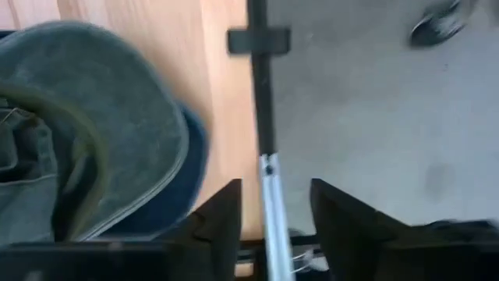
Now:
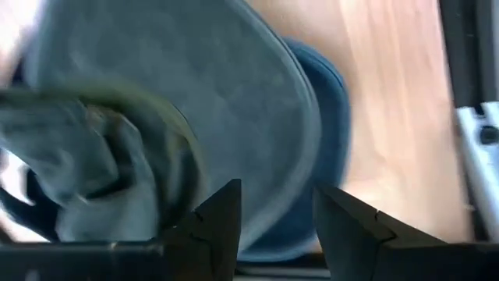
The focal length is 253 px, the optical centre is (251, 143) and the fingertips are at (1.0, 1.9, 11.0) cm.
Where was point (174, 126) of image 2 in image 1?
[85, 134]
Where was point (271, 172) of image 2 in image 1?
[156, 172]
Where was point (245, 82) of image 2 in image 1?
[148, 118]
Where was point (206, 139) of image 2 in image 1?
[114, 148]
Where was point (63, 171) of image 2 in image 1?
out of view
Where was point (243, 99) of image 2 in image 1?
[144, 127]
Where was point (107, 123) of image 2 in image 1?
[22, 121]
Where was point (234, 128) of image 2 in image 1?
[135, 143]
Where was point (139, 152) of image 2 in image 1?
[50, 150]
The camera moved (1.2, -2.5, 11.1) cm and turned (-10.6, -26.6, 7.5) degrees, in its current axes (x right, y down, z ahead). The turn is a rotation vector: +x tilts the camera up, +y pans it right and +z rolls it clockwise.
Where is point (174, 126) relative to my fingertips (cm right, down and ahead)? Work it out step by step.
Same point in image 1: (85, 134)
Lens distortion: small
Without the rotation = (85, 134) rotated by (10.6, 26.6, -7.5) degrees = (217, 103)
Disparity in x = 217 − 174 = 43 px
Pixels from centre = 217 − 251 = -34 px
Depth = (focal length × move right − pixels from centre × move ahead) ÷ disparity = (253 × 1.2 − (-34) × 11.1) ÷ 43 = (303.6 − (-377.4)) ÷ 43 = 681 ÷ 43 = 15.8 cm
Right of the camera = (x − centre x) × depth ÷ focal length = (174 − 251) × 15.8 ÷ 253 = -4.8 cm
Down from the camera = (y − centre y) × depth ÷ focal length = (126 − 143) × 15.8 ÷ 253 = -1.1 cm
From the fingertips = (right, down, depth) − fingertips = (-4.8, -1.1, 15.8) − (1.0, 1.9, 11.0) = (-5.8, -3.0, 4.8) cm
If I closed now, would that point be between the fingertips? no
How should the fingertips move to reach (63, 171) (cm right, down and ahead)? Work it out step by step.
Same point in image 1: out of view, so can't triangulate
Depth by eye ≈ 17.4 cm
Right of the camera ≈ -13.1 cm
Down from the camera ≈ 2.0 cm
From the fingertips = (right, down, depth) − fingertips = (-13.1, 2.0, 17.4) − (1.0, 1.9, 11.0) = (-14.1, 0.1, 6.4) cm
If I closed now, would that point be between the fingertips? no
